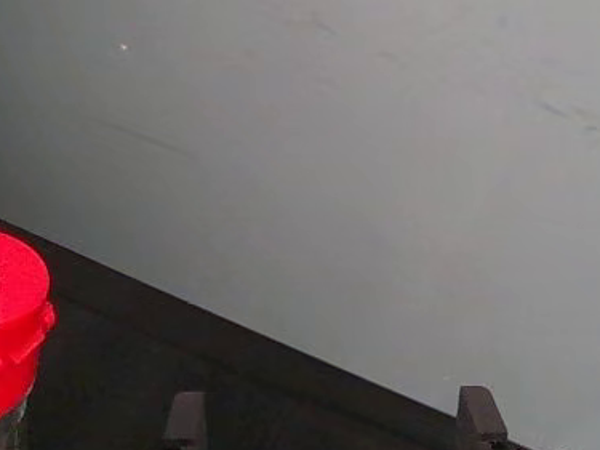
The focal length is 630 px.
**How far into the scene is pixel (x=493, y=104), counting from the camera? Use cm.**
~57.9 cm

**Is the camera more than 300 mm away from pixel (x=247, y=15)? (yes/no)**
yes

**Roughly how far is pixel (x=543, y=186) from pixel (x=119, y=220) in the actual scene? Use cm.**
~45.9 cm

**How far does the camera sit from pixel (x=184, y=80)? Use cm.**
~63.8 cm

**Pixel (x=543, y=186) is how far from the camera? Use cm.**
~60.0 cm

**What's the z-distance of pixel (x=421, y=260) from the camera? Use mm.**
~662 mm

